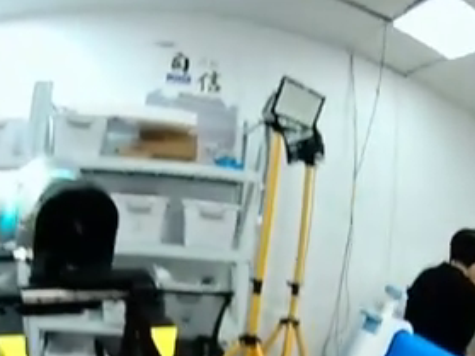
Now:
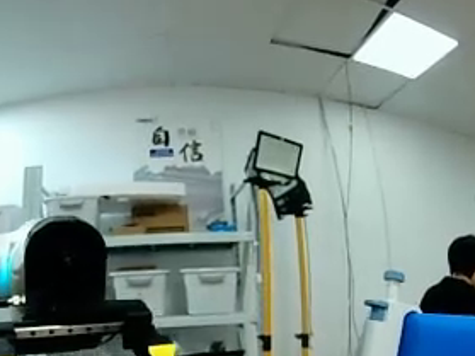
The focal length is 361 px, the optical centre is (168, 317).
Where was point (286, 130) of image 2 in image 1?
[311, 78]
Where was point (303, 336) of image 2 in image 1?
[294, 285]
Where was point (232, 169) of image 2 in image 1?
[248, 106]
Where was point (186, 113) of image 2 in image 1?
[209, 43]
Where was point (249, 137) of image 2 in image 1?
[271, 78]
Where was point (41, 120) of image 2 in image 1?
[57, 34]
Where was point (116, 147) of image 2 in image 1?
[132, 68]
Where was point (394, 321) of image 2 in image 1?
[383, 337]
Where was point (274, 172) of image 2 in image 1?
[292, 119]
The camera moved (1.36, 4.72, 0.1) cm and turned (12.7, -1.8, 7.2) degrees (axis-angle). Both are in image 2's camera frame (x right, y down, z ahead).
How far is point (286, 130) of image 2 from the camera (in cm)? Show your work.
Match in image 1: (311, 78)
Lens distortion: too large to triangulate
Depth ≈ 229.9 cm
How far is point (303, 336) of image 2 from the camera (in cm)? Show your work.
Match in image 1: (294, 285)
Lens distortion: too large to triangulate
Depth ≈ 188.4 cm
